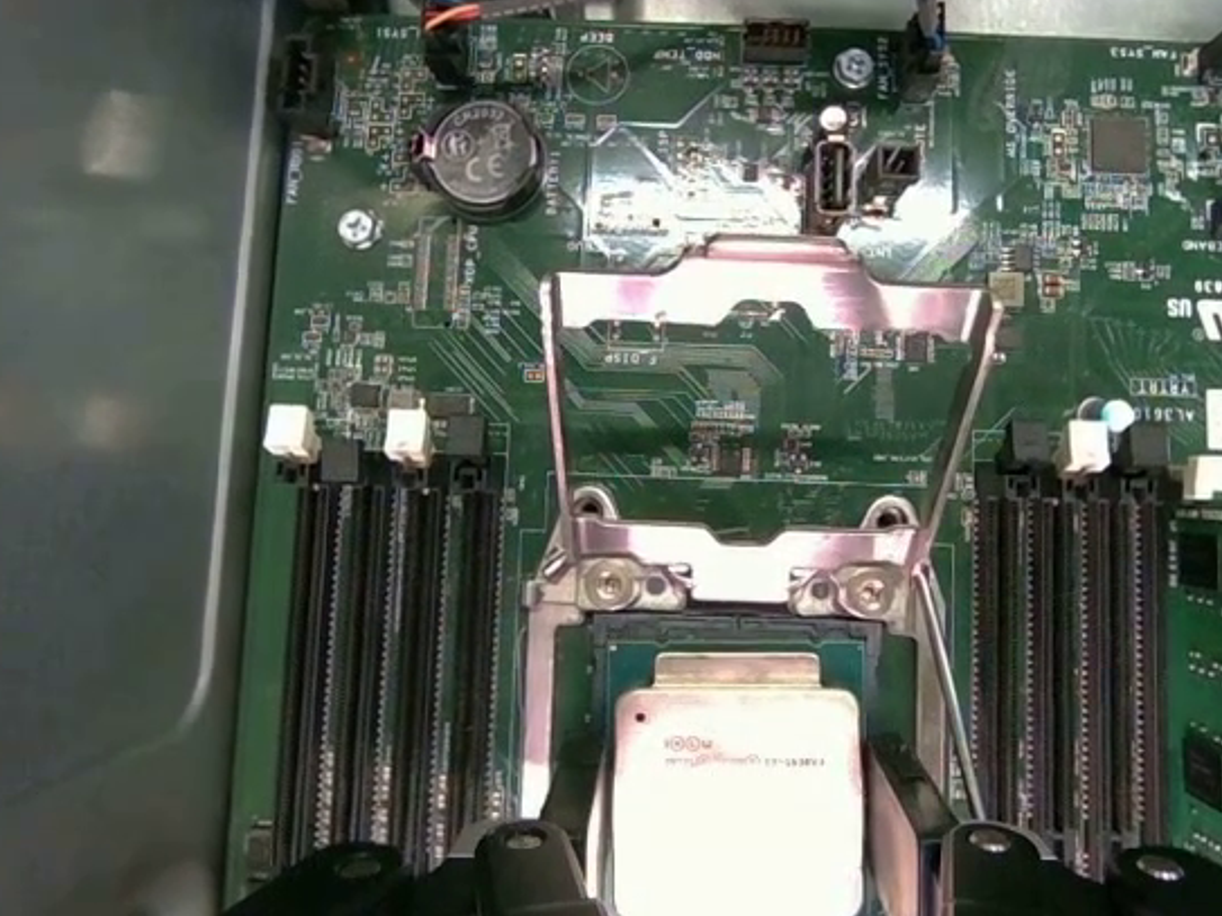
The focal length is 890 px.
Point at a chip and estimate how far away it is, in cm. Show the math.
Pixel: (1119, 138)
Edge pixels: (1090, 145), (1148, 145)
Size in pixels = 1148 - 1090 = 58 px
Real size ≈ 1.1 cm
Depth = focal length × real size / size in pixels = 890 × 1.1 / 58 = 16.9 cm
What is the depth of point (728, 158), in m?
0.172
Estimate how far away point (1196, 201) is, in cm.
17.1
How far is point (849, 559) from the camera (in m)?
0.160
